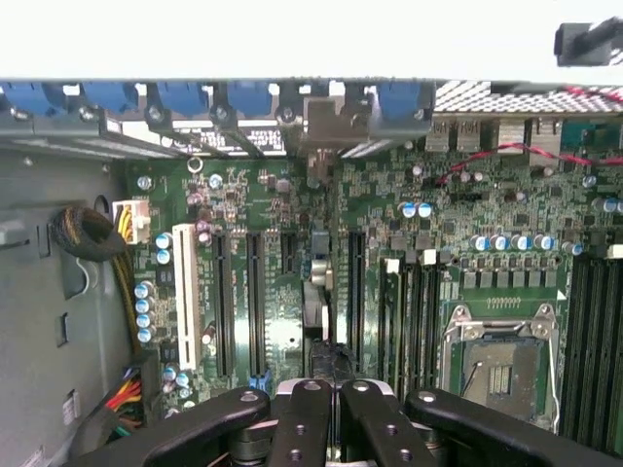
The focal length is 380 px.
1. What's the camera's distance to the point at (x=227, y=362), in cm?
24 centimetres.
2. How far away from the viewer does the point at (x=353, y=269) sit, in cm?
23 centimetres.
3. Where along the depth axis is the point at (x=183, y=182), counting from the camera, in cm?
23 centimetres.
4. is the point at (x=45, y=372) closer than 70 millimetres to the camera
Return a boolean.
False
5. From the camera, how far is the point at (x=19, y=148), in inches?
6 inches.
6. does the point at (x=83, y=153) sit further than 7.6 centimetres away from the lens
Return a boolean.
True
